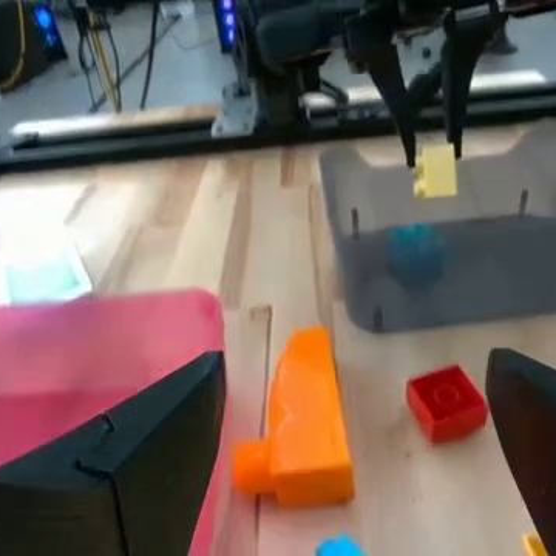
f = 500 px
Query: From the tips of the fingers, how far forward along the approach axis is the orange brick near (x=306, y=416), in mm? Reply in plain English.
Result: About 116 millimeters.
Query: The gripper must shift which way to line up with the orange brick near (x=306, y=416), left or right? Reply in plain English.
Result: Left.
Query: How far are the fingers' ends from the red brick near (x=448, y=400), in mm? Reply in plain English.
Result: roughly 174 millimeters
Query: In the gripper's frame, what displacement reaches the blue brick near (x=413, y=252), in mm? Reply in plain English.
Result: It's 46 millimeters to the right, 26 millimeters down and 180 millimeters forward in the gripper's frame.
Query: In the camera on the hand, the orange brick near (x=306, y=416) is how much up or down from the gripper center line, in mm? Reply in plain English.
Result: 93 millimeters down in the tool frame.
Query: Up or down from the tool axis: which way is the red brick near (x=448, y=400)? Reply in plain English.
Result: For pointing at the red brick near (x=448, y=400), the required vertical shift in the gripper's own frame is down.
